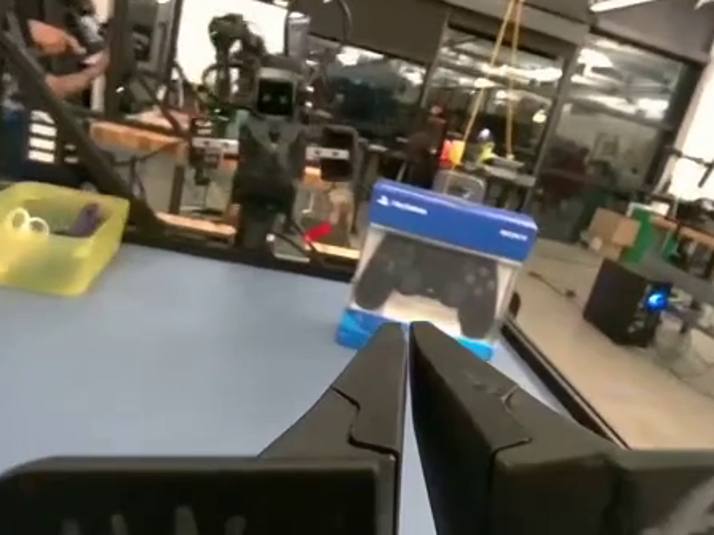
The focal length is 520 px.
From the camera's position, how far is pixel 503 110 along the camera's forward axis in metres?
4.700

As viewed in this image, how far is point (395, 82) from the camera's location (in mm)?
4482

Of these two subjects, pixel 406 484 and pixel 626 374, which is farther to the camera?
pixel 626 374

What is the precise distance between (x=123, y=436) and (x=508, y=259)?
0.377m

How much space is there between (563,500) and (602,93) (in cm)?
545.7

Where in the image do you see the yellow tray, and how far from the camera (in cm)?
(32, 237), 50.6 cm

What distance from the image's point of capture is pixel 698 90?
14.840ft

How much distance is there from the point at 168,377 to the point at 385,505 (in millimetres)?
449

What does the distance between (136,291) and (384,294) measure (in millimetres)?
279

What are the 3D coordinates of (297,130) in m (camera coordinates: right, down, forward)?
(-0.065, -0.153, 0.574)

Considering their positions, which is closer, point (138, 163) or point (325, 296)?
point (325, 296)

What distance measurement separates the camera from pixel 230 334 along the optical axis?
21.39 inches

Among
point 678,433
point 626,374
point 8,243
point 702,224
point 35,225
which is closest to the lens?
point 8,243

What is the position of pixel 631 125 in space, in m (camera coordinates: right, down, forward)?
(2.620, -1.355, 4.821)

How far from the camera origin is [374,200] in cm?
52.8

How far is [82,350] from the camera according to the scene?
0.455 metres

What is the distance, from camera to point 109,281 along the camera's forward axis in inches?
23.59

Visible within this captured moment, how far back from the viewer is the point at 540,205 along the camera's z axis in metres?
5.045
